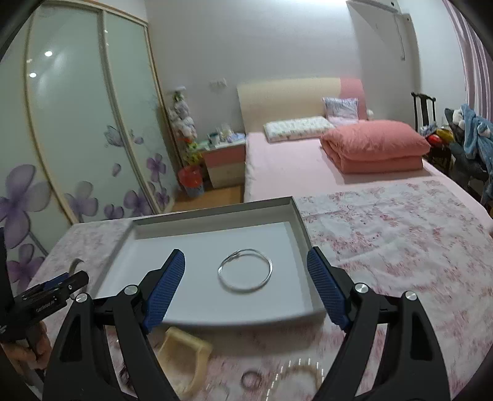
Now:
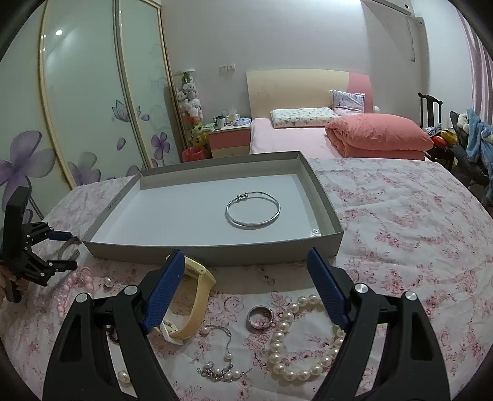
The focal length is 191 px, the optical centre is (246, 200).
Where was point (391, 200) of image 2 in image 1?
[387, 244]
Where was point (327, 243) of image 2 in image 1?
[314, 315]
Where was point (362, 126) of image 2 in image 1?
[357, 137]
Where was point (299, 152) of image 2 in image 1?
[291, 197]
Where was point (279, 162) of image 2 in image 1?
[271, 209]
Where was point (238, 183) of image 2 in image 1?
[230, 236]
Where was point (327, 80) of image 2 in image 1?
[319, 89]
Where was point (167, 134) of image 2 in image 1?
[162, 155]
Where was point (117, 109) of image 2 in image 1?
[110, 134]
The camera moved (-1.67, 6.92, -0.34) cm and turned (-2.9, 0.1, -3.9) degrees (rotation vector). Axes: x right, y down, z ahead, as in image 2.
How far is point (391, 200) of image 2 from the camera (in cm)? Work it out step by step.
Match in image 1: (387, 244)
Lens distortion: too large to triangulate
Estimated depth ≈ 23.0 cm
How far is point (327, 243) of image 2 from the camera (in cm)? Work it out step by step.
Match in image 1: (314, 315)
Lens distortion: too large to triangulate
Estimated depth ≈ 16.3 cm
